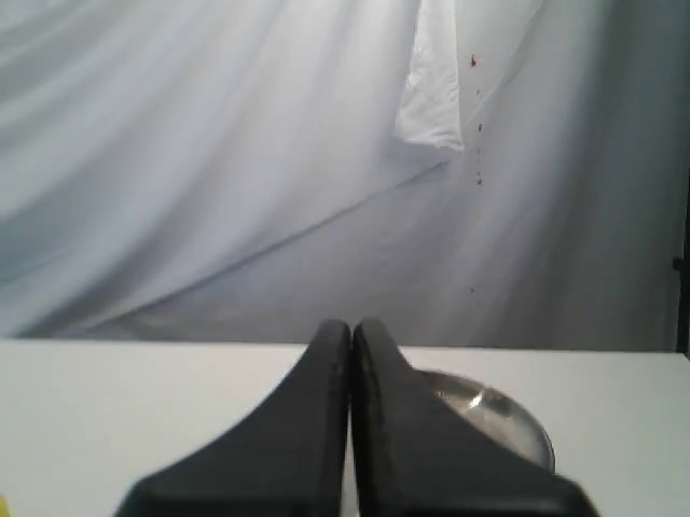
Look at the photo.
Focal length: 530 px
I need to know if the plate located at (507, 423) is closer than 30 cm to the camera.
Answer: no
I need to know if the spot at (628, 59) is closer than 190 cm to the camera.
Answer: yes
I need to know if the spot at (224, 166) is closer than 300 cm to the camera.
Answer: yes
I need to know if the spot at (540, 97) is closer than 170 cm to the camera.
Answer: yes
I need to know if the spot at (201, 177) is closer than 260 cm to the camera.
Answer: yes
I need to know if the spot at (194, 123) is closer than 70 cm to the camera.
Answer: no
